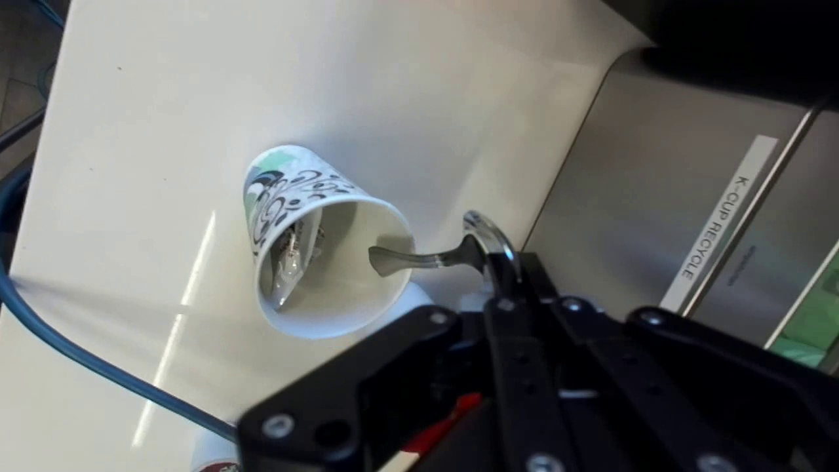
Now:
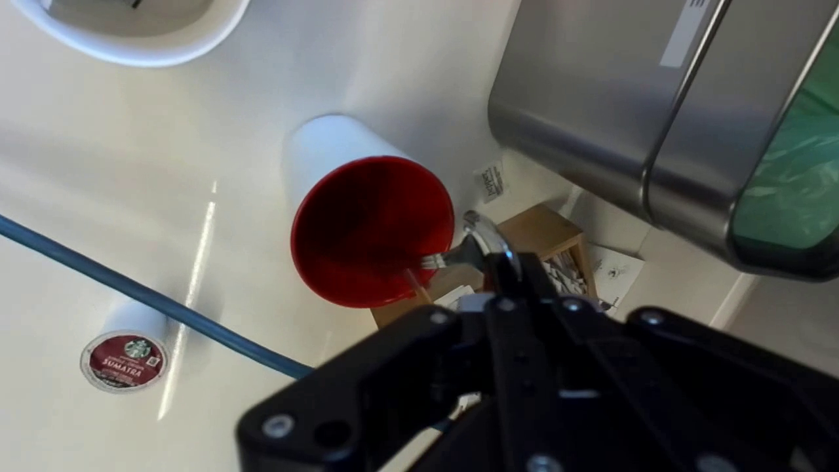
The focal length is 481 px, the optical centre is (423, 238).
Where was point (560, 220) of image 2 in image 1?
hidden
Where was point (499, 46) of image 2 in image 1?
[525, 225]
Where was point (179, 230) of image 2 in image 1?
[261, 368]
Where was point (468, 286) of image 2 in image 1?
hidden
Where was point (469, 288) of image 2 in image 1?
hidden
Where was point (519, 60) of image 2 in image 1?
[542, 244]
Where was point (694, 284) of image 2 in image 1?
hidden
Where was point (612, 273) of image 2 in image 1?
hidden
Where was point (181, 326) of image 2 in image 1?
hidden
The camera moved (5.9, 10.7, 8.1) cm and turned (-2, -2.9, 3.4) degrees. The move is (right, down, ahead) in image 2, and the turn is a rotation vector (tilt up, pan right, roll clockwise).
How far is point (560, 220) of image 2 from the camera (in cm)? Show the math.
Same point in image 1: hidden, so can't triangulate
Estimated depth ≈ 39.5 cm
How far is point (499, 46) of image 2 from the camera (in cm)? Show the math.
Same point in image 1: (525, 225)
Lens distortion: small
With the camera's turn undone = (525, 225) rotated by (2, 2.9, -3.4) degrees = (549, 201)
Shift in y = 201 − 46 = 155 px
Pixels from centre = 201 − 238 = -37 px
Depth = (focal length × move down − pixels from centre × move ahead) ÷ shift = (481 × 10.7 − (-37) × 8.1) ÷ 155 = (5146.7 − (-299.7)) ÷ 155 = 5446.4 ÷ 155 = 35.1 cm
